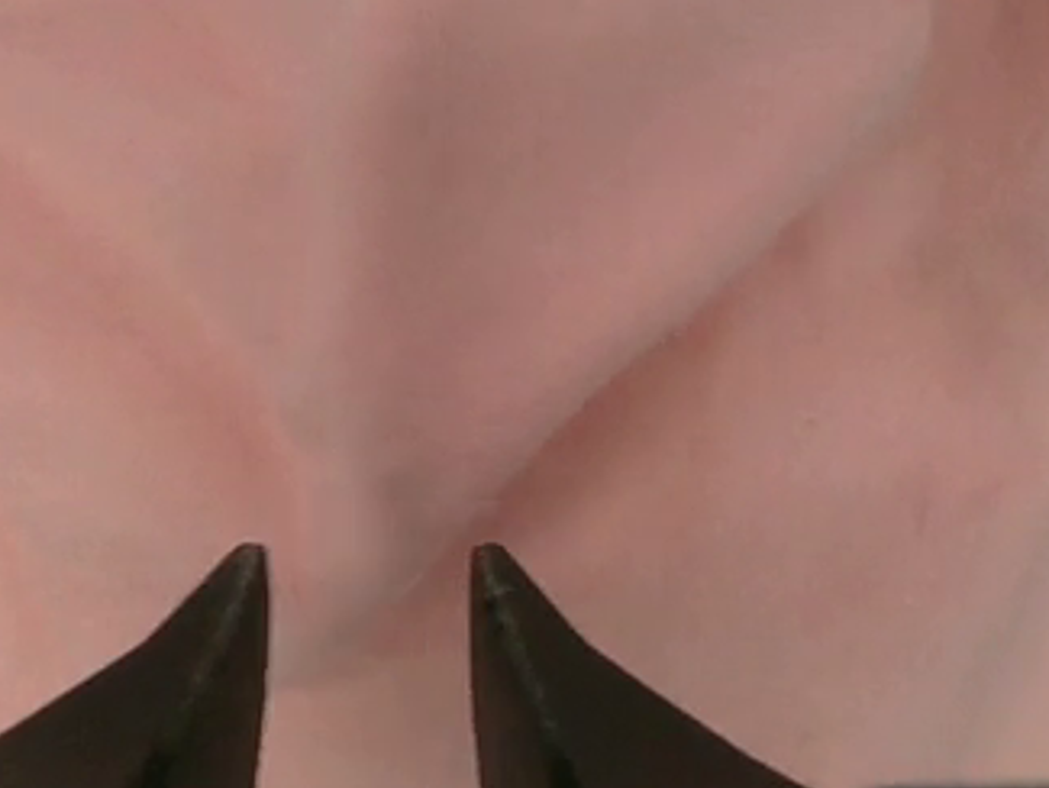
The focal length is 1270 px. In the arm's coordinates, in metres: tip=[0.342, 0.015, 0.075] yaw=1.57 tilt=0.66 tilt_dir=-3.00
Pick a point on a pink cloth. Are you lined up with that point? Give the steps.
Pink cloth: pixel (8, 114)
Spot straight below the gripper: (394, 497)
Gap right in the image ≈ -0.067 m
Gap up in the image ≈ 0.054 m
Image right, in the arm's axes = (cos(yaw), sin(yaw)) = (cos(1.57), sin(1.57)) = (0.001, 1.000)
Image up, in the arm's axes = (-sin(yaw), cos(yaw)) = (-1.000, 0.001)
Move = gap right × image right + gap up × image up = -0.067 × (0.001, 1.000) + 0.054 × (-1.000, 0.001) = (-0.054, -0.067) m
Target = tip + move = (0.342, 0.015) + (-0.054, -0.067) = (0.288, -0.052) m
Length of the move = √((-0.054)² + (-0.067)²) = 0.086 m
Lined up (within 0.02 m)? 0.086 ≥ 0.02, so no
